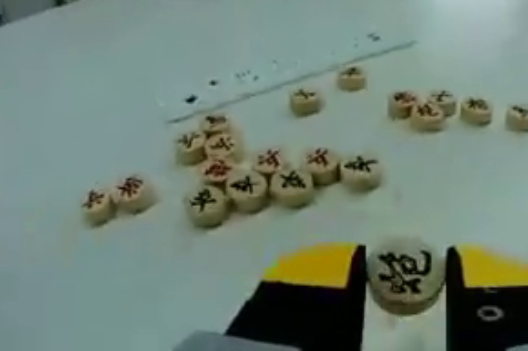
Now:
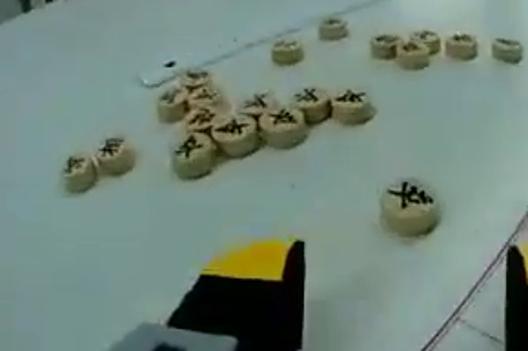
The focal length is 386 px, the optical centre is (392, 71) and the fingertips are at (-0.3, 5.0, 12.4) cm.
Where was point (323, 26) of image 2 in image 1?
[342, 76]
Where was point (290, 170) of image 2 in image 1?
[297, 231]
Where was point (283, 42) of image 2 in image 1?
[302, 91]
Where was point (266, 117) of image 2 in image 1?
[277, 177]
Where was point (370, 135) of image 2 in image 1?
[375, 204]
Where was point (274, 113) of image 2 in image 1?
[284, 174]
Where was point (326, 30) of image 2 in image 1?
[345, 80]
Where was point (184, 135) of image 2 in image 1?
[200, 186]
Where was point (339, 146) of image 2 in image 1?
[345, 213]
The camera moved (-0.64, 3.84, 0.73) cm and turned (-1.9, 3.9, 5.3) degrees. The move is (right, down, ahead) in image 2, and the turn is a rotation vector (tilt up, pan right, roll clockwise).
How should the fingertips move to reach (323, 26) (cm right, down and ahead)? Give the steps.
In image 1: (342, 76)
Lens distortion: small
Corrected for the turn = (342, 76) rotated by (1.9, -3.9, -5.3) degrees = (315, 69)
Disparity in y = 69 - 26 = 43 px
Pixels from centre = 69 - 71 = -2 px
Depth = (focal length * move down - pixels from centre * move ahead) / disparity = (386 * 3.84 - (-2) * 0.73) / 43 = (1482.24 - (-1.46)) / 43 = 1483.7 / 43 = 34.5 cm
Right of the camera ~ -6.3 cm
Down from the camera ~ -4.1 cm
From the fingertips = (right, down, depth) - fingertips = (-6.3, -4.1, 34.5) - (-0.3, 5.0, 12.4) = (-6.0, -9.1, 22.1) cm
Would closing now pinch that exact spot? no
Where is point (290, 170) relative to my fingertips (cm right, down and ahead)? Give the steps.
In image 1: (297, 231)
Lens distortion: too large to triangulate
Depth by eye ~ 19.4 cm
Right of the camera ~ -5.4 cm
Down from the camera ~ 5.2 cm
From the fingertips = (right, down, depth) - fingertips = (-5.4, 5.2, 19.4) - (-0.3, 5.0, 12.4) = (-5.1, 0.2, 7.0) cm
Would closing now pinch that exact spot? no
